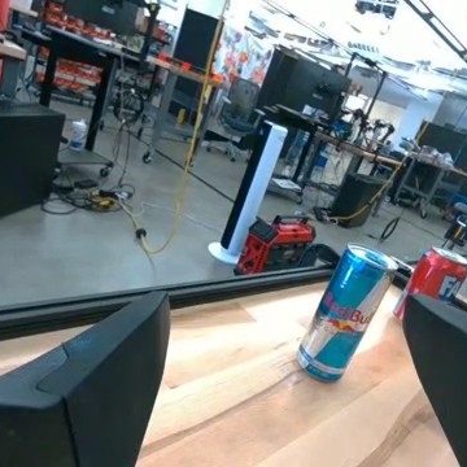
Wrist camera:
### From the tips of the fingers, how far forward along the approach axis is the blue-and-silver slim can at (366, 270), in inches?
The forward distance from the fingertips along the tool axis to the blue-and-silver slim can at (366, 270) is 9.8 in.

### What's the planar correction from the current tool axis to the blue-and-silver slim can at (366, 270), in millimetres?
Aligning the claw with the blue-and-silver slim can at (366, 270) in gripper coordinates takes 94 mm right and 101 mm down.

